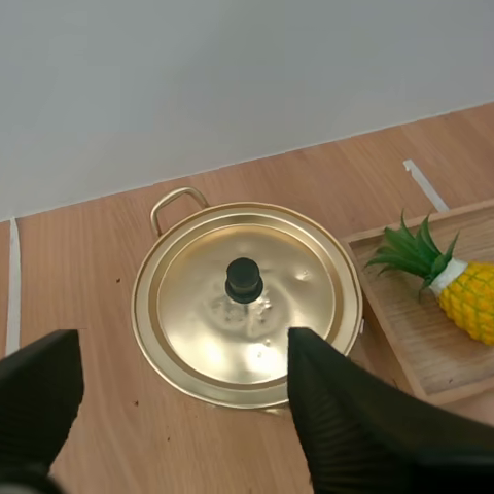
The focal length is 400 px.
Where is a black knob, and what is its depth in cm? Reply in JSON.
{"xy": [243, 278], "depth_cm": 27.7}
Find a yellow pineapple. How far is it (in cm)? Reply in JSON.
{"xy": [478, 292], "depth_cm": 29.8}
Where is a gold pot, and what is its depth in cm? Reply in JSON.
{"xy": [246, 300], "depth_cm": 29.1}
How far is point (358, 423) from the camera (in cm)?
6.6
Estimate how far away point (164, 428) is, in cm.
32.3
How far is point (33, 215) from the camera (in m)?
0.461
